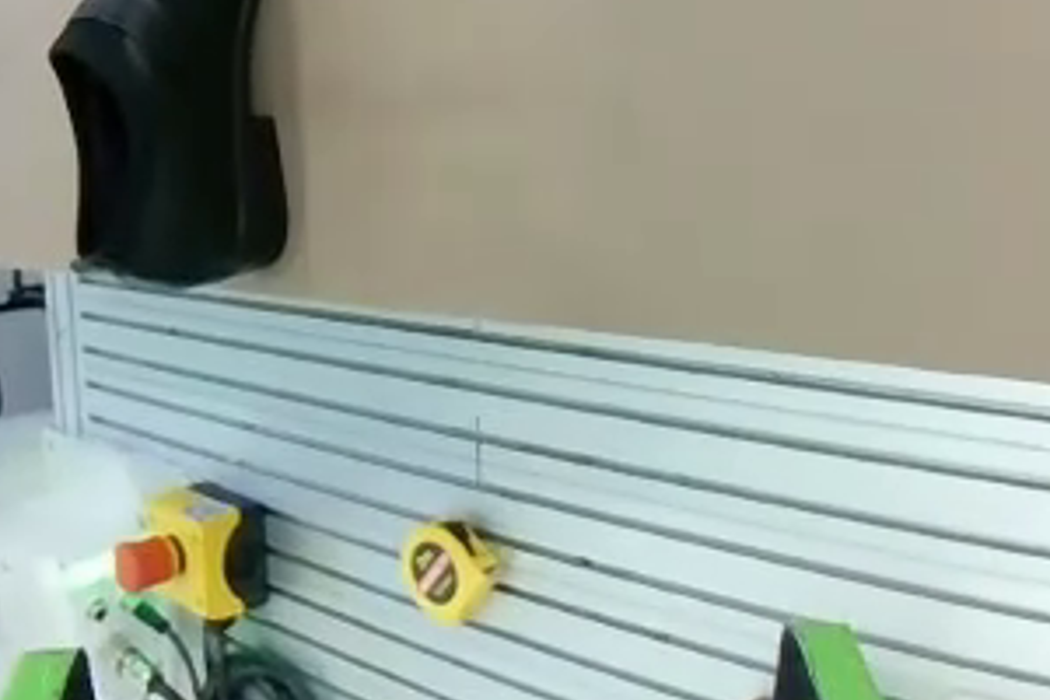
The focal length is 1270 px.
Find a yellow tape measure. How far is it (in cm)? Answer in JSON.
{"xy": [453, 565], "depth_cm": 74.3}
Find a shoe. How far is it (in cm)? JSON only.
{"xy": [180, 162], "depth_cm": 57.8}
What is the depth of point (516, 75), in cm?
50.4
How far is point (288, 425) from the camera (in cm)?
87.6
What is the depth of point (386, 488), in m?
0.812
